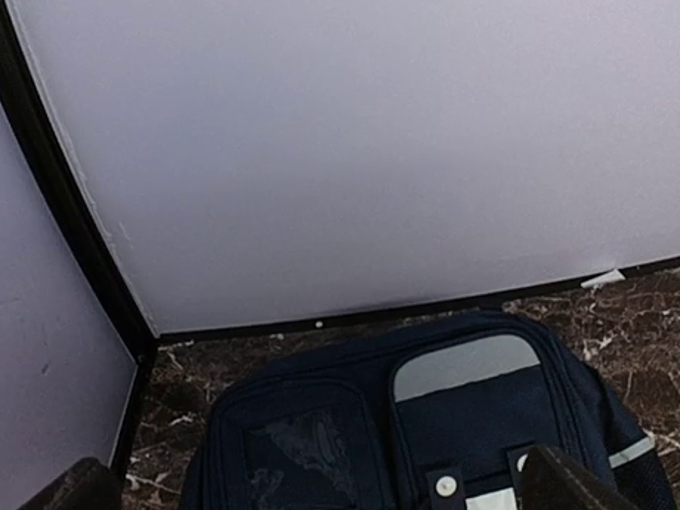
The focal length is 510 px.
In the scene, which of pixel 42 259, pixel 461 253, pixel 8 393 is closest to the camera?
pixel 8 393

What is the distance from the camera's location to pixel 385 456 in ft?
1.14

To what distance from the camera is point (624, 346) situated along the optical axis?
0.49 meters

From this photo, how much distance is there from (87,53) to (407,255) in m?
0.40

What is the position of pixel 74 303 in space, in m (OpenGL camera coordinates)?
(-0.306, -0.061, -0.532)

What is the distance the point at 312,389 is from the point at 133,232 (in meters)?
0.30

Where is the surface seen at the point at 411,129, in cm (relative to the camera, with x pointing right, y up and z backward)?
(7.1, 12.2, -48.4)

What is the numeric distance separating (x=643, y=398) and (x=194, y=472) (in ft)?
1.40

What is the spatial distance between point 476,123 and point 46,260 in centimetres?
47.4

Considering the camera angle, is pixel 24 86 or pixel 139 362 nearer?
pixel 24 86

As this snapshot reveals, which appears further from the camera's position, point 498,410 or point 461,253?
point 461,253

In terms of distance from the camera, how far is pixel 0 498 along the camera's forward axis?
0.34 m

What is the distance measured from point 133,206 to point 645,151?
22.98 inches

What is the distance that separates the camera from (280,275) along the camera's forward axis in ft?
1.94

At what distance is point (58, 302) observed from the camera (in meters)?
0.50

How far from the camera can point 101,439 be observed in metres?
0.53

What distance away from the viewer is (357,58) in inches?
17.28

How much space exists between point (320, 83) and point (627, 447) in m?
0.41

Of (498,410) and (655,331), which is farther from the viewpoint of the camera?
(655,331)

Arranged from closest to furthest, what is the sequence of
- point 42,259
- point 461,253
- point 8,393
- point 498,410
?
point 498,410, point 8,393, point 42,259, point 461,253

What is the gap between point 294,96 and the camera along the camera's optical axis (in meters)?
0.46

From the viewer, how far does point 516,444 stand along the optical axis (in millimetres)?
332

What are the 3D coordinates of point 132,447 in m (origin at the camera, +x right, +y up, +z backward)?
(-0.217, -0.208, -0.484)
